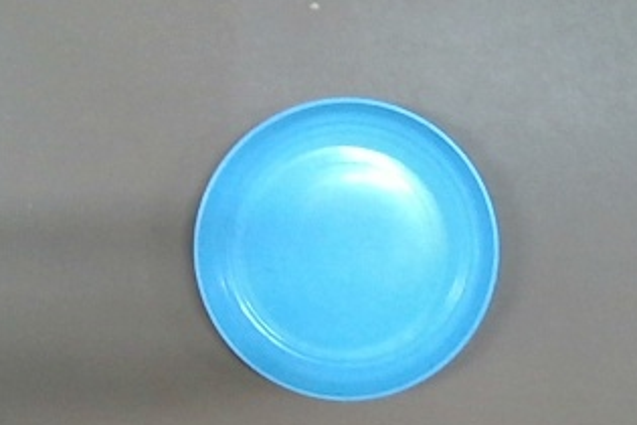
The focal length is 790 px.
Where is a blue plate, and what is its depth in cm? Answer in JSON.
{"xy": [346, 225], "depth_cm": 52.3}
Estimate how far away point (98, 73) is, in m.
0.511
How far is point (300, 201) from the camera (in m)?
0.521
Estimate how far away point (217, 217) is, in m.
0.516
